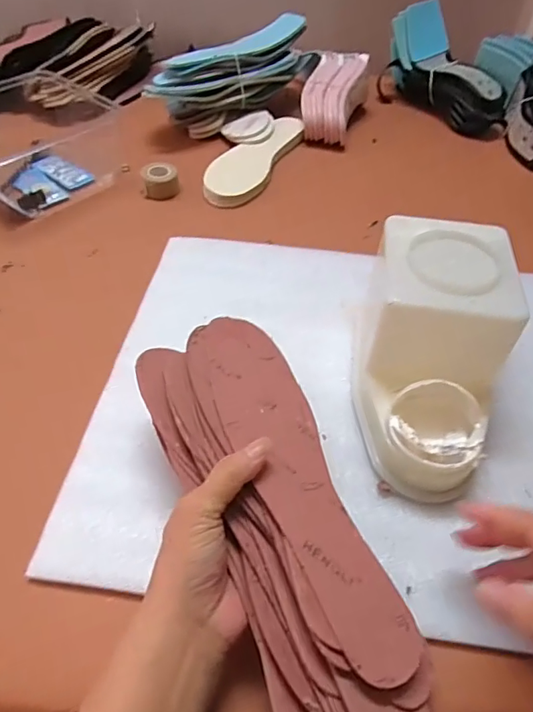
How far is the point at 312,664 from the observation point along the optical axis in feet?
0.840

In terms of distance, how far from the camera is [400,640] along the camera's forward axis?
26.9 cm

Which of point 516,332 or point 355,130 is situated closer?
point 516,332

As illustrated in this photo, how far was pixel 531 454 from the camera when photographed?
15.78 inches

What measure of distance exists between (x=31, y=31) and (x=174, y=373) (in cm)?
80.9

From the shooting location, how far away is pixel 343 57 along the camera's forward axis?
75.2 cm

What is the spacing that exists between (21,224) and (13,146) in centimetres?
21.2

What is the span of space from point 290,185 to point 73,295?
1.039ft

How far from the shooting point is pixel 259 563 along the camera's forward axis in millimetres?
284

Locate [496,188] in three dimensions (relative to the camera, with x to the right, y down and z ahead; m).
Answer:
(0.306, -0.222, 0.662)

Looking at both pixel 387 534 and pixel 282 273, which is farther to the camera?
pixel 282 273

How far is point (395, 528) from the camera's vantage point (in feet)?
1.161

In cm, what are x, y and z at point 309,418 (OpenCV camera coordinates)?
(3.1, 4.5, 35.5)

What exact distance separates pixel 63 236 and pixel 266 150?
293 mm

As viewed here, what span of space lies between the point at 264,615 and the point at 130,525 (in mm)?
125

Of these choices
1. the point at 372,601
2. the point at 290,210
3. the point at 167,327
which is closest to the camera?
the point at 372,601

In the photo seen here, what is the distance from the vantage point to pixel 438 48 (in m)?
0.795

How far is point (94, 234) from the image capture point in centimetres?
58.7

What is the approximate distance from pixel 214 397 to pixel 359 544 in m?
0.128

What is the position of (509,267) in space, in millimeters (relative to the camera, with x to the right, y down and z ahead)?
(184, -67, 377)

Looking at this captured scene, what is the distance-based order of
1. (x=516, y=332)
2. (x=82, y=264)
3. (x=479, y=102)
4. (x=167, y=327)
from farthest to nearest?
(x=479, y=102), (x=82, y=264), (x=167, y=327), (x=516, y=332)

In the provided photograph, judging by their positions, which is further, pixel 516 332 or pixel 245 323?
pixel 245 323

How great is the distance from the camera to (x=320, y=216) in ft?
2.097
